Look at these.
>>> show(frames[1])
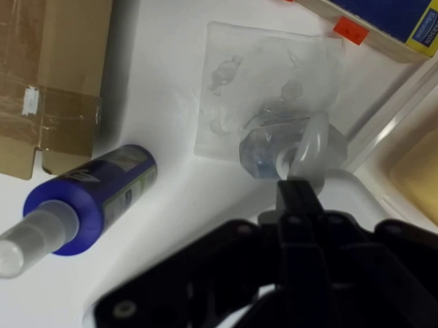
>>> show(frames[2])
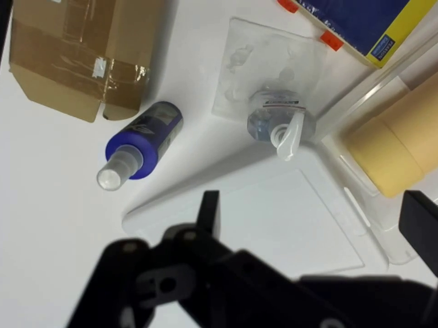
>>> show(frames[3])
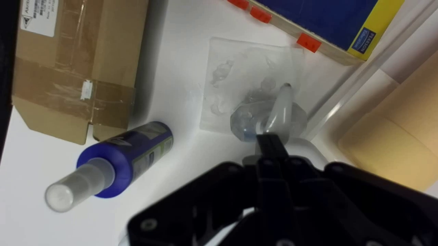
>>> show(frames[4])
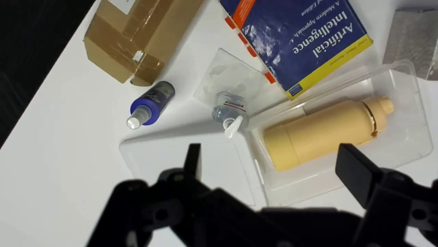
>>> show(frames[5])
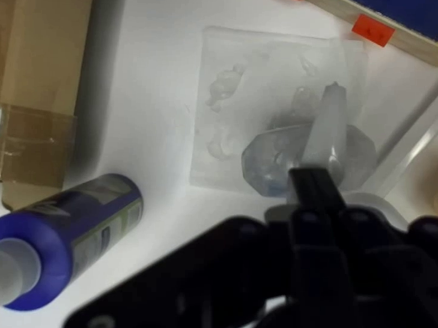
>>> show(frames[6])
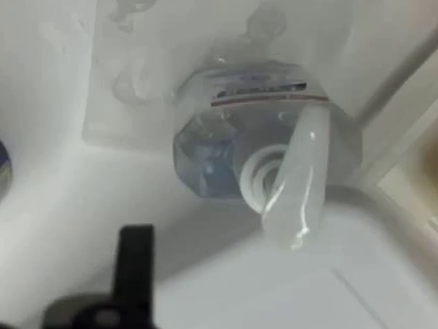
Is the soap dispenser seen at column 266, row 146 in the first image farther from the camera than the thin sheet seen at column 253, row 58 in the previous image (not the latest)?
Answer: No
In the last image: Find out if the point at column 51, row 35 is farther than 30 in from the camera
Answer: No
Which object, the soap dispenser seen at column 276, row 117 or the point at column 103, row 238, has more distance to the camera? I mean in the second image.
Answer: point at column 103, row 238
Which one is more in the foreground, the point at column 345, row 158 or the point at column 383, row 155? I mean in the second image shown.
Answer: point at column 383, row 155
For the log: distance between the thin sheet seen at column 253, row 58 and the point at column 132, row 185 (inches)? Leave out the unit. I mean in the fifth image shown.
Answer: 5.3
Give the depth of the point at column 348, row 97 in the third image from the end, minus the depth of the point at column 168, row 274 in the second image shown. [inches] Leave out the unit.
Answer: 17.1
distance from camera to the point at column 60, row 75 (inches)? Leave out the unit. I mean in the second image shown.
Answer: 15.6
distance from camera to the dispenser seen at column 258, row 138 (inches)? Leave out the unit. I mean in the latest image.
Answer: 9.9
